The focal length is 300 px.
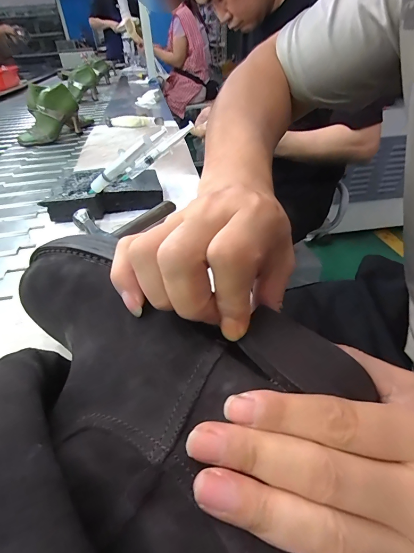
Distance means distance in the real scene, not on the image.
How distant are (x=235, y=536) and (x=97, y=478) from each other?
0.194 feet

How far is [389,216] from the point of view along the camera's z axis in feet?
5.690

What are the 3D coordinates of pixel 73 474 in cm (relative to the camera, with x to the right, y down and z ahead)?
(-5.6, 8.3, 12.7)

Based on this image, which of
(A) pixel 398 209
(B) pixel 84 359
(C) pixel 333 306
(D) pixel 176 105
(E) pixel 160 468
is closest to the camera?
(E) pixel 160 468

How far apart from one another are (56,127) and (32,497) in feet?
3.874

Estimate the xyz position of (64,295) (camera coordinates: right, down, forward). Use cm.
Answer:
(-9.5, 1.3, 20.1)

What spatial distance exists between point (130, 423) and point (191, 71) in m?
2.537

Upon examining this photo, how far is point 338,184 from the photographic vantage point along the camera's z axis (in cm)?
90.6

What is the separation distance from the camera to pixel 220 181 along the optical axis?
0.784ft

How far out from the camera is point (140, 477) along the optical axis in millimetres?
126

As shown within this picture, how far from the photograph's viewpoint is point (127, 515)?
0.115m

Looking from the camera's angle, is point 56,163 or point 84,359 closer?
point 84,359

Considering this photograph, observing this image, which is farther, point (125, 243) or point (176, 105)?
point (176, 105)

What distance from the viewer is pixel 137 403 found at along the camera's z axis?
0.491ft

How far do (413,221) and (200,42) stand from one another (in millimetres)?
2368

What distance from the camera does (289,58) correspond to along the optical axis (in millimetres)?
314

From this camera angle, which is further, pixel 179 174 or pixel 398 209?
pixel 398 209

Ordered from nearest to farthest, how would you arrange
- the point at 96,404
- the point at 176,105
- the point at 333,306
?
the point at 96,404 < the point at 333,306 < the point at 176,105

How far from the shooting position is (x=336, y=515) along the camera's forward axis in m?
0.115

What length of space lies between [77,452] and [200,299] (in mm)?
87

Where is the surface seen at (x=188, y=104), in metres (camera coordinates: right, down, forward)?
(-0.142, -1.331, 2.351)

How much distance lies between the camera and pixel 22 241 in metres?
0.525

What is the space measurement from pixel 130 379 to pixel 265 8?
2.764 ft
